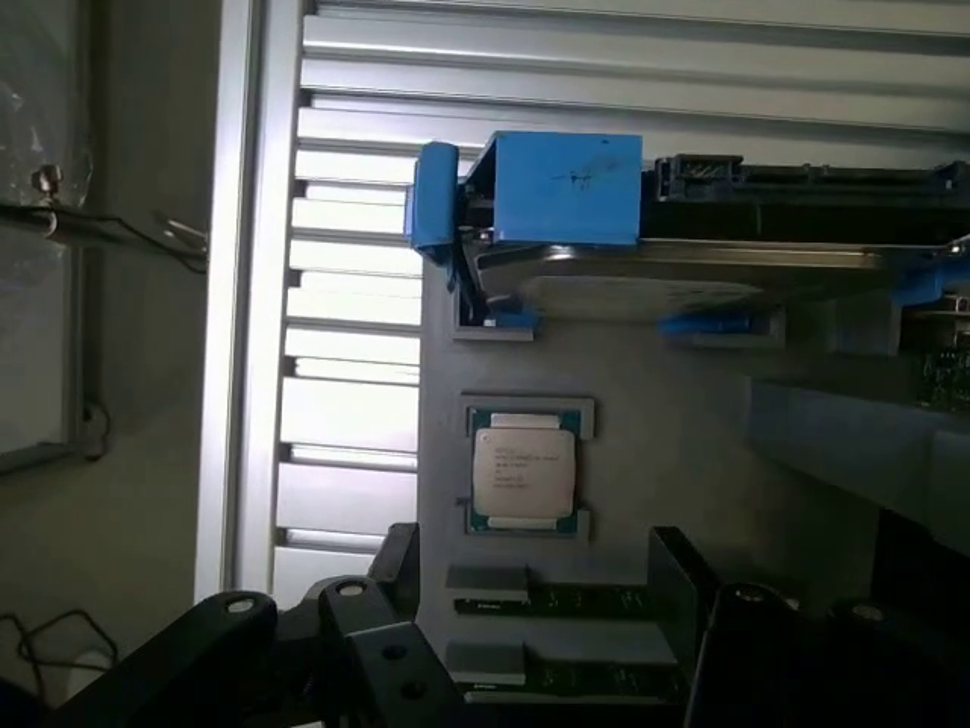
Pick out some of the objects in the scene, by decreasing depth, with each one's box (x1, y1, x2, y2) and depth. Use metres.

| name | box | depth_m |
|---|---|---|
| green RAM module | [458, 657, 690, 704] | 0.258 |
| green RAM module | [455, 584, 655, 620] | 0.250 |
| hard drive | [470, 238, 961, 322] | 0.138 |

